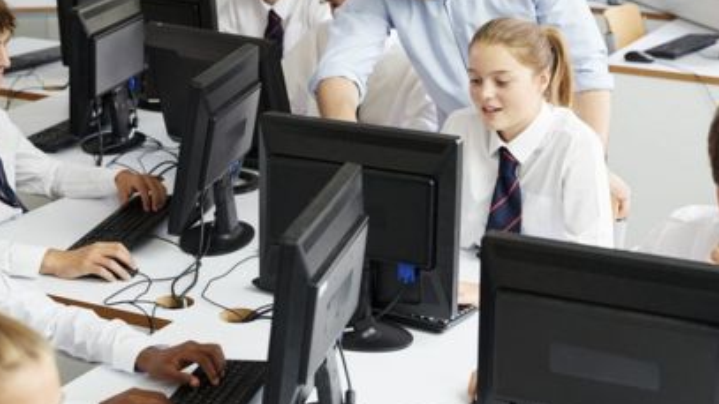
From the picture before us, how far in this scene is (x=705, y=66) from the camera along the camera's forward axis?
4.82 meters

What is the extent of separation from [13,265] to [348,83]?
3.15 feet

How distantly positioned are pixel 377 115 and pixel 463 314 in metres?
1.23

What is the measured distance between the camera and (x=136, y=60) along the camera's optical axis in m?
3.59

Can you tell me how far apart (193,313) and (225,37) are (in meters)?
0.86

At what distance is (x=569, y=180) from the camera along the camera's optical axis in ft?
8.85

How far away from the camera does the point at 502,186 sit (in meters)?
2.78

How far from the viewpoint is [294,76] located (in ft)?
13.0

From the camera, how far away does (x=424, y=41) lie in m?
3.23

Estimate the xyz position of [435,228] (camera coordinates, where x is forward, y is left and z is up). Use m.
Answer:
(2.26, -0.14, -0.05)

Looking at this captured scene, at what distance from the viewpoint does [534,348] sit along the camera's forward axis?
1.82 metres

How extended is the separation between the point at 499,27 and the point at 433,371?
0.82m

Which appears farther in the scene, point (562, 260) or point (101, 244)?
point (101, 244)

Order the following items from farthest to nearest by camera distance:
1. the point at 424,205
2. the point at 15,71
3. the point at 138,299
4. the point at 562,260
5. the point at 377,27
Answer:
1. the point at 15,71
2. the point at 377,27
3. the point at 138,299
4. the point at 424,205
5. the point at 562,260

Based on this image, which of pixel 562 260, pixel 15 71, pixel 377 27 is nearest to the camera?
pixel 562 260

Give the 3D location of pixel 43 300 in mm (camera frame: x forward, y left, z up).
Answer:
(2451, 621, -194)

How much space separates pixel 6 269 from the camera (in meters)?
2.75

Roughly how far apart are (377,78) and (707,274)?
2069 millimetres

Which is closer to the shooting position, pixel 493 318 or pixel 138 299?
pixel 493 318

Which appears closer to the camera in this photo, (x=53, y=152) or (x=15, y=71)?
(x=53, y=152)

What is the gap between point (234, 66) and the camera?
2718 millimetres

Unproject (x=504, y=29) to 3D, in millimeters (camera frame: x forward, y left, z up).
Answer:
(2717, -319, 381)

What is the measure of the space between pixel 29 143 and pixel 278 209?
1278mm
